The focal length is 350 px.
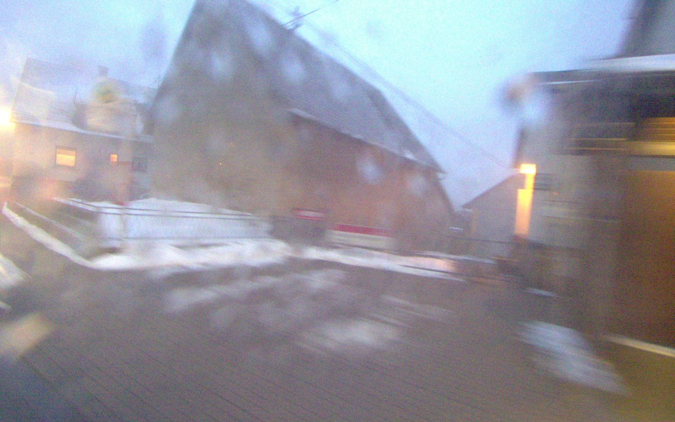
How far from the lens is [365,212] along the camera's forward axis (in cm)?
921

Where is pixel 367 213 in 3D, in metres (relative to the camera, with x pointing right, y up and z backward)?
(0.75, 0.16, -9.18)

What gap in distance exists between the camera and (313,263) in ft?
29.6

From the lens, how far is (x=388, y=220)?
9.00m

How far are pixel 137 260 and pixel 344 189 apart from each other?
5.15 m

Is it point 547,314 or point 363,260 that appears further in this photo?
point 363,260

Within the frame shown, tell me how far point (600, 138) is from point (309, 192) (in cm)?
933

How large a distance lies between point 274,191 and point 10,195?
10761 millimetres

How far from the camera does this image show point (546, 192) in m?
7.77

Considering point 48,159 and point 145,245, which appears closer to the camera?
point 145,245

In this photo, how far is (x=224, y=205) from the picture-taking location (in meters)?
12.6

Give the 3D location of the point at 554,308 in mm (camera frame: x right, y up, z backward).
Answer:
(3909, -1530, -6290)

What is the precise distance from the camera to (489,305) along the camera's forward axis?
6.08 metres

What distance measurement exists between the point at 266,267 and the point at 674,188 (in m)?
6.93

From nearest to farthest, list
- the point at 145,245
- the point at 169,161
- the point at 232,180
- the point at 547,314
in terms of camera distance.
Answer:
the point at 547,314 < the point at 145,245 < the point at 232,180 < the point at 169,161

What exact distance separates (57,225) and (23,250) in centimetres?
147

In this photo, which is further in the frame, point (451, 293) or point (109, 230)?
point (109, 230)

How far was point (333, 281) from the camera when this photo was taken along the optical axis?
9.20 metres

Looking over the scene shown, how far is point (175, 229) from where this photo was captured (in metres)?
8.38

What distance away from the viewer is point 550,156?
773cm

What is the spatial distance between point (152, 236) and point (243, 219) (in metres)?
3.44

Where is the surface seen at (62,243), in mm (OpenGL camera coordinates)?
(-5796, -467, -7256)

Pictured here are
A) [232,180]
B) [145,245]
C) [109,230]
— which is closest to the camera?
[145,245]
